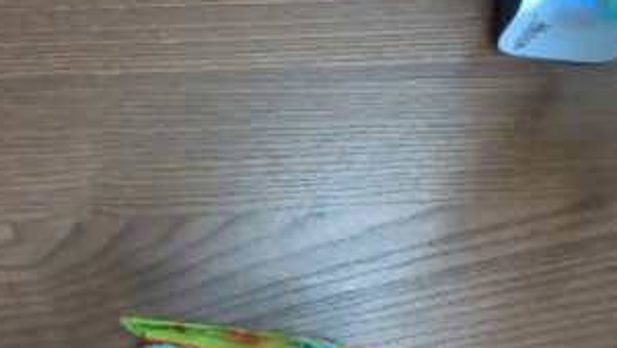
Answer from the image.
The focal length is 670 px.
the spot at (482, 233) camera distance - 16.9 in
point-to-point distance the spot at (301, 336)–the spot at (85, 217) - 5.9 in
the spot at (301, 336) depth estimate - 16.0 in
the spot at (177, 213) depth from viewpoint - 16.2 in
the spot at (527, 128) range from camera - 17.5 in
